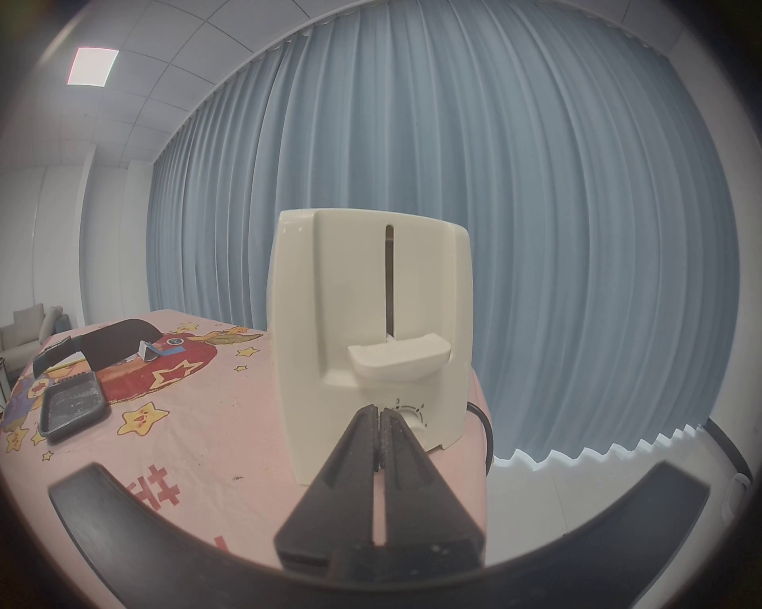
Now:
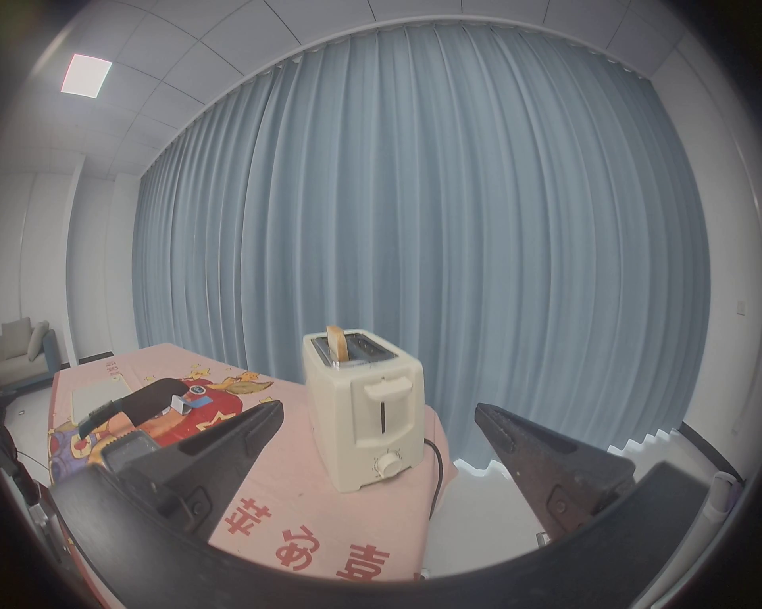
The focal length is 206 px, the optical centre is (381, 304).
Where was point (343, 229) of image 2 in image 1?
[355, 184]
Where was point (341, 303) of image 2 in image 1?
hidden
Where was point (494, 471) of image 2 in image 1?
[520, 461]
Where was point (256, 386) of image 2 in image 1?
[241, 338]
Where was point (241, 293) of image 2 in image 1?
[249, 261]
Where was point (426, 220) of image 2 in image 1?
[446, 169]
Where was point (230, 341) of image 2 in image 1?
[238, 315]
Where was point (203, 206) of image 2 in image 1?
[213, 181]
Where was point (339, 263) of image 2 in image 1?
hidden
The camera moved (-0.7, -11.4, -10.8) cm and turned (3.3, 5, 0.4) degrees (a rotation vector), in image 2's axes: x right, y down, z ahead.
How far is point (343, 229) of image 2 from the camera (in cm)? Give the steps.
Same point in image 1: (355, 184)
Lens distortion: too large to triangulate
Depth ≈ 92.4 cm
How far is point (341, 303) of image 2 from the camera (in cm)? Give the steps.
Same point in image 1: hidden, so can't triangulate
Depth ≈ 95.9 cm
